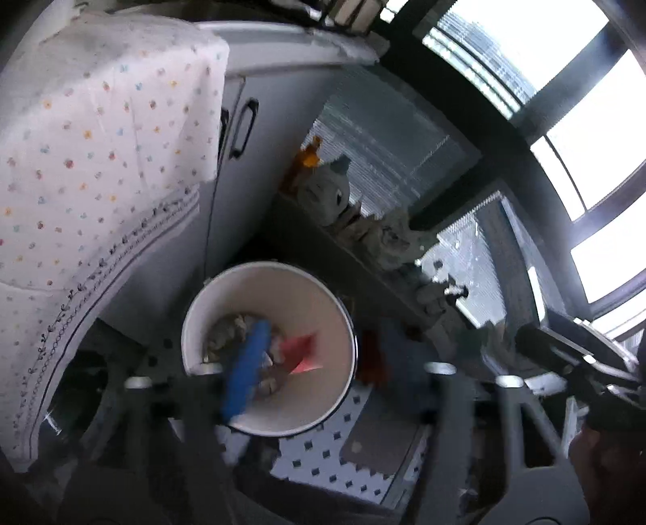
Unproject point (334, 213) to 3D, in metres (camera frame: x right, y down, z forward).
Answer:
(0.038, -0.150, 0.818)

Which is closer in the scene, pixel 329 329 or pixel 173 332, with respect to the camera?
pixel 329 329

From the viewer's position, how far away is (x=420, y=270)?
0.864 m

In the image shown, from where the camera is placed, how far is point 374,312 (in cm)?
102.4

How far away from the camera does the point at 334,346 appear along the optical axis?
1.216ft

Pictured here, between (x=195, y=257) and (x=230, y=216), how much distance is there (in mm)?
143

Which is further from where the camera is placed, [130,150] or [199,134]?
[199,134]

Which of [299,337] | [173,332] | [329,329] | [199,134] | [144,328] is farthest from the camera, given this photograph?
[173,332]

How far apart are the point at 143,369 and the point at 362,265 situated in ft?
3.012

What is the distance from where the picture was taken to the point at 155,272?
43.0 centimetres

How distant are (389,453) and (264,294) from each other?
1.185 m

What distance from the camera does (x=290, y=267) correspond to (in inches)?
13.93

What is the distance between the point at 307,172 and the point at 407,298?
58.7 centimetres

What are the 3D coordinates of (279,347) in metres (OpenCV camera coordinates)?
(-0.090, 0.183, 0.485)

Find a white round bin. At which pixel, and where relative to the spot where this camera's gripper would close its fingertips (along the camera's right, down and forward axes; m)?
[281, 268], offset (-0.058, -0.021, 0.221)

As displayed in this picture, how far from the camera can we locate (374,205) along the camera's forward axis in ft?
2.768

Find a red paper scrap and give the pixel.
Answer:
(303, 351)

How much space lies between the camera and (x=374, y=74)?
21.35 inches

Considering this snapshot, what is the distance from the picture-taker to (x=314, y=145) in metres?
0.702
